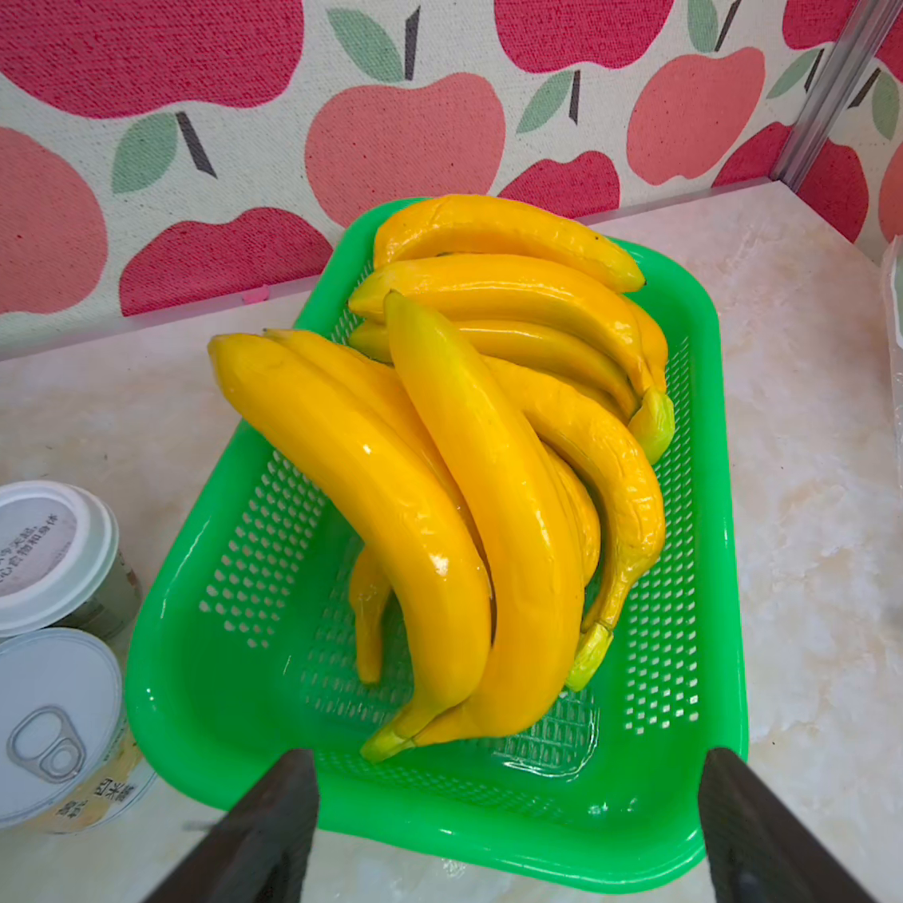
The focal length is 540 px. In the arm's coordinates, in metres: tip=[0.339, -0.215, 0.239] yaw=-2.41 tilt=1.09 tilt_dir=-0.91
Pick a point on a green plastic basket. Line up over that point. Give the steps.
Green plastic basket: pixel (724, 580)
Where the gripper would land: (468, 826)
Gap right in the picture ≈ 0.124 m
Gap up in the picture ≈ 0.099 m
Picture right, in the arm's axes = (cos(yaw), sin(yaw)) = (cos(-2.41), sin(-2.41)) = (-0.744, -0.668)
Picture up, in the arm's axes = (-sin(yaw), cos(yaw)) = (0.668, -0.744)
Move = gap right · picture right + gap up · picture up = 0.124 · (-0.744, -0.668) + 0.099 · (0.668, -0.744) = (-0.026, -0.156) m
Target = tip + move = (0.339, -0.215) + (-0.026, -0.156) = (0.313, -0.371) m
Distance to move = √((-0.026)² + (-0.156)²) = 0.158 m
Lined up already (within 0.02 m)? 0.158 ≥ 0.02, so no
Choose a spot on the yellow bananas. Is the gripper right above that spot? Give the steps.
Yellow bananas: pixel (421, 497)
Where the gripper would land: (468, 826)
Gap right in the picture ≈ -0.026 m
Gap up in the picture ≈ 0.091 m
Picture right, in the arm's axes = (cos(yaw), sin(yaw)) = (cos(-2.41), sin(-2.41)) = (-0.744, -0.668)
Picture up, in the arm's axes = (-sin(yaw), cos(yaw)) = (0.668, -0.744)
Move = gap right · picture right + gap up · picture up = -0.026 · (-0.744, -0.668) + 0.091 · (0.668, -0.744) = (0.080, -0.050) m
Target = tip + move = (0.339, -0.215) + (0.080, -0.050) = (0.419, -0.265) m
Distance to move = √(0.080² + (-0.050)²) = 0.094 m
Lined up (within 0.02 m)? 0.094 ≥ 0.02, so no
